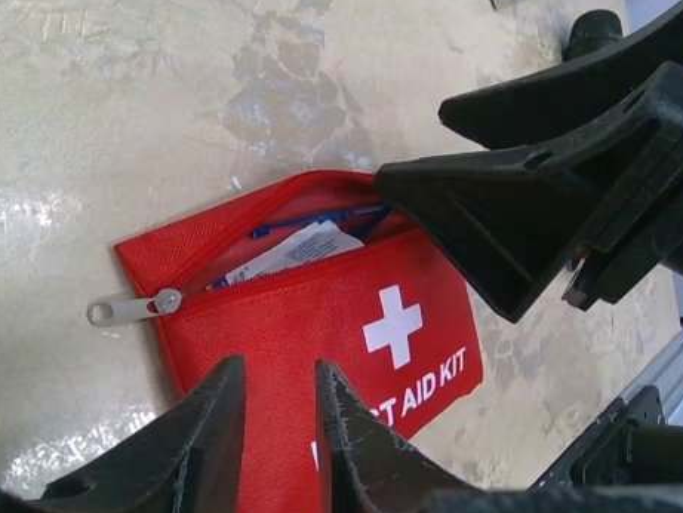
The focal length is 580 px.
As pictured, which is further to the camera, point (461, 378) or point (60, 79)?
point (461, 378)

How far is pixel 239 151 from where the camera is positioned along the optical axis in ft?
0.85

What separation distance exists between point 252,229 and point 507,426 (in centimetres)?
24.9

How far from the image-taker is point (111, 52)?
21.9 centimetres

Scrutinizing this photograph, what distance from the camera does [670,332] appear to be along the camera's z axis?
687 millimetres

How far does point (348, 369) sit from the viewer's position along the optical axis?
0.780 ft

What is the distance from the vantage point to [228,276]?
23.7 centimetres

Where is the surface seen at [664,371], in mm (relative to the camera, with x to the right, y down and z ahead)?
(351, 125, 640)

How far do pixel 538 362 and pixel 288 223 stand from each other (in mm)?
263

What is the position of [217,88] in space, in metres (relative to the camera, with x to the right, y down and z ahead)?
(-0.055, -0.074, 0.253)

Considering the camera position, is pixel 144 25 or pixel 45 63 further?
pixel 144 25

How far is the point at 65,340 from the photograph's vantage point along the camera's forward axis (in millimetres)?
193

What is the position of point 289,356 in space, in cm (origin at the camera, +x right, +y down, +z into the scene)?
(-2.0, 3.9, 22.3)

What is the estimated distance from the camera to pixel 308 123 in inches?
11.52

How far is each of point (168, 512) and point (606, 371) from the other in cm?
54.0

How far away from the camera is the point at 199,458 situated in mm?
86

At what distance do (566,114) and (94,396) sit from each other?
216 mm

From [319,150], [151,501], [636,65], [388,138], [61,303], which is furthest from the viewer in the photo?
[388,138]

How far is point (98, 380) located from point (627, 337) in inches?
20.90

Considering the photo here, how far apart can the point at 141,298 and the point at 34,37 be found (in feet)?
0.33

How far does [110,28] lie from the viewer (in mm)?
220

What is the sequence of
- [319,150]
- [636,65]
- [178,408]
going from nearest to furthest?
[178,408] → [636,65] → [319,150]
